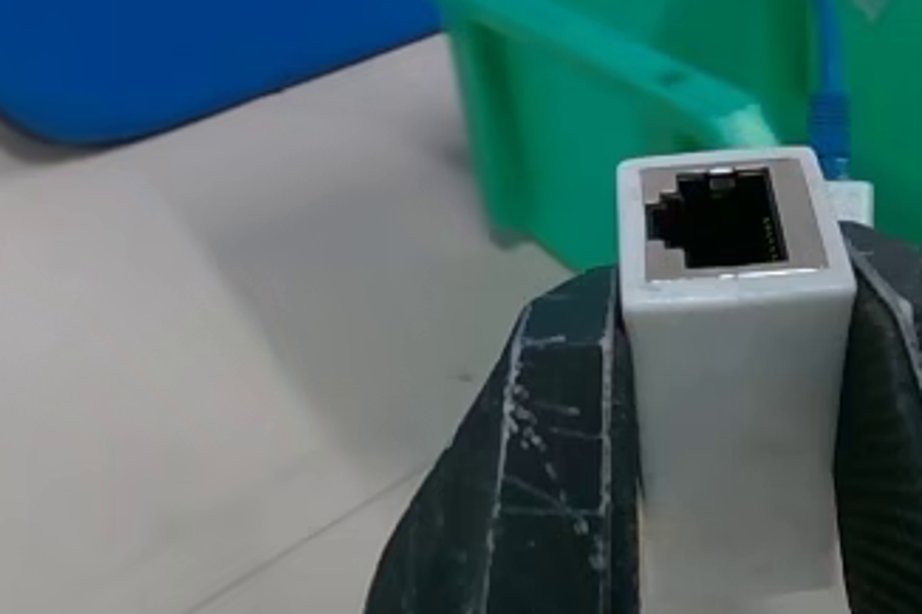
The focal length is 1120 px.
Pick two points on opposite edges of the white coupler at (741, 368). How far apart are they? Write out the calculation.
Real span ≈ 4.0 cm
Edge pixels: (730, 149), (754, 592)
Apparent span = √((754 − 730)² + (592 − 149)²) = 444 px
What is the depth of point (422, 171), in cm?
33.6
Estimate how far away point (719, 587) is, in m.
0.100
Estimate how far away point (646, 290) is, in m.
0.083
